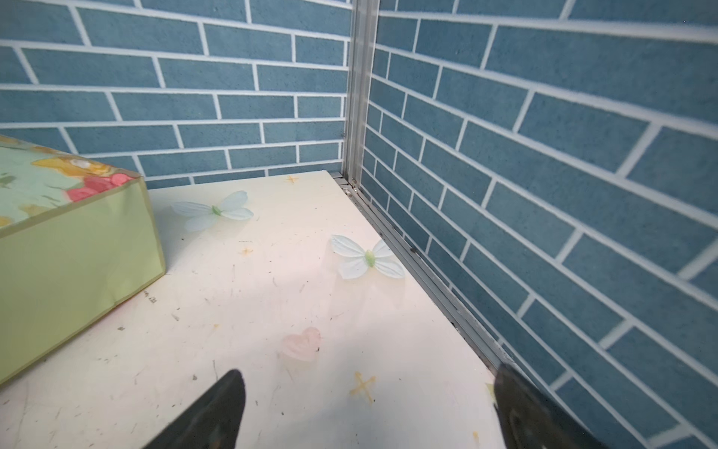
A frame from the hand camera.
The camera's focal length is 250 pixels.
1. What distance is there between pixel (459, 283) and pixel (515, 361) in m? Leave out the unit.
0.107
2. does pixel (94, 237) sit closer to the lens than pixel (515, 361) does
yes
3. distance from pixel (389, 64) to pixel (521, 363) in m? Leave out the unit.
0.435
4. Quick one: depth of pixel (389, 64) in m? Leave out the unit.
0.404
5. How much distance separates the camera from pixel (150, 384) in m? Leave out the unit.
0.200
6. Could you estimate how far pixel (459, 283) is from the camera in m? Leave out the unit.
0.360
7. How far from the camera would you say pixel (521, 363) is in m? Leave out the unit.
0.298
